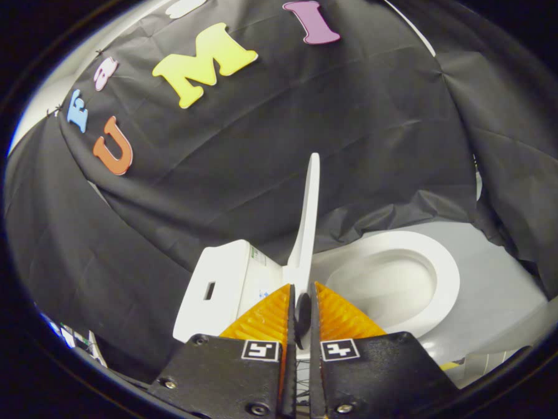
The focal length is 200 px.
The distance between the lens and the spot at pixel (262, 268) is 556 mm.
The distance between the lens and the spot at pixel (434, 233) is 755 mm.
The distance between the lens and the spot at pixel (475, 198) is 678 mm.
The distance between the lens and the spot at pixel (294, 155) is 888 mm.
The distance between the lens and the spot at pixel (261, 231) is 1212 mm.
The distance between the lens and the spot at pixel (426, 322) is 272 mm.
